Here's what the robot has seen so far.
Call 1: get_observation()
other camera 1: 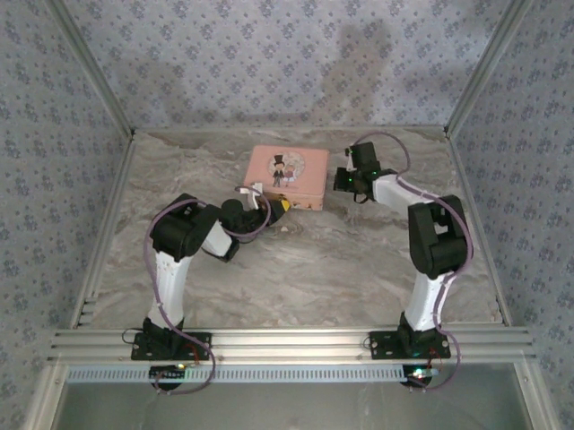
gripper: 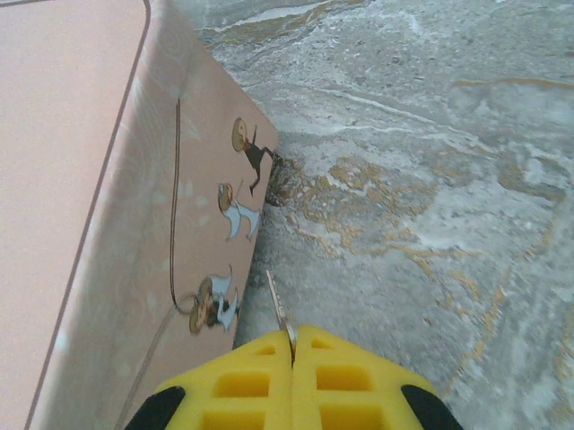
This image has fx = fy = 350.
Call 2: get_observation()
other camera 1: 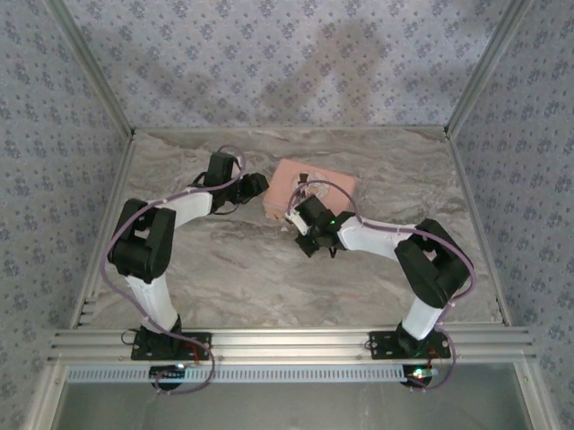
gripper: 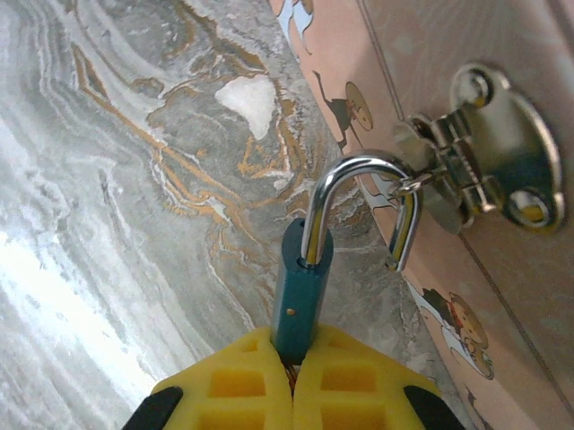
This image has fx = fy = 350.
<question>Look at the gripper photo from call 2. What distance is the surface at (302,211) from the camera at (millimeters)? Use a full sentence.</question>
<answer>The surface at (302,211) appears at a camera distance of 117 mm.</answer>
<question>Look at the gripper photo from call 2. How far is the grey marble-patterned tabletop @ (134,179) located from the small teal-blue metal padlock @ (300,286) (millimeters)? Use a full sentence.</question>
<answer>The straight-line distance between the grey marble-patterned tabletop @ (134,179) and the small teal-blue metal padlock @ (300,286) is 73 mm.</answer>
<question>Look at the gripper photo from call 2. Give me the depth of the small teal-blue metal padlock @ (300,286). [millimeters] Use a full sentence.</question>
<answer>From the look of it, the small teal-blue metal padlock @ (300,286) is 70 mm from the camera.</answer>
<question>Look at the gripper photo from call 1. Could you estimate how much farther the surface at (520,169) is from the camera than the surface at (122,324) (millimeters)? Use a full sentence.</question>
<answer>The depth gap between the surface at (122,324) and the farther surface at (520,169) is 56 mm.</answer>
